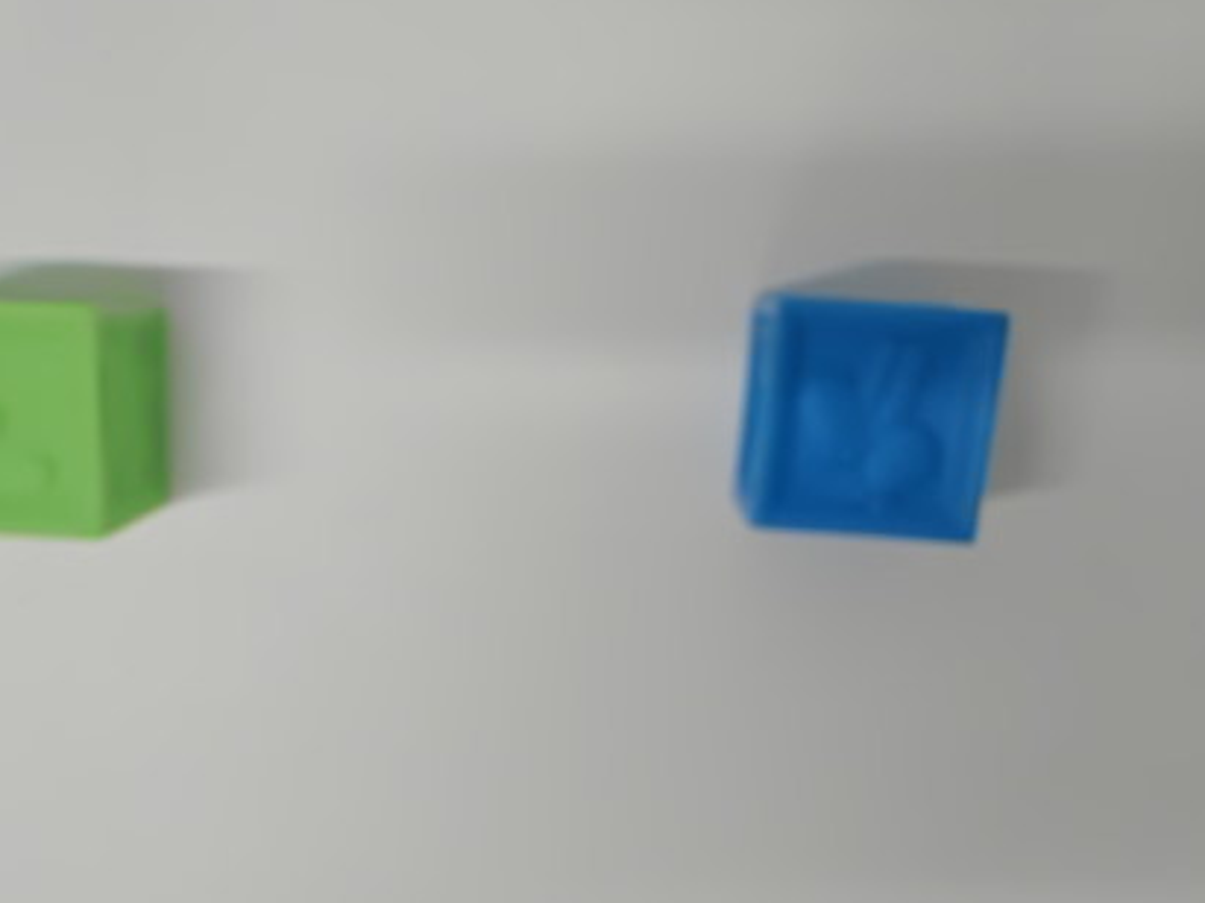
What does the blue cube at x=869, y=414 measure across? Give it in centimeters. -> 5.8 cm, roughly.
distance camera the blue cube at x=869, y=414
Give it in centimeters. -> Roughly 35.2 cm from the viewpoint.
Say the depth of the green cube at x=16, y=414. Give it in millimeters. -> 349 mm, roughly.
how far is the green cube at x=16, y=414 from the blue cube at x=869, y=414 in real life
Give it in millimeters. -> Approximately 200 mm.
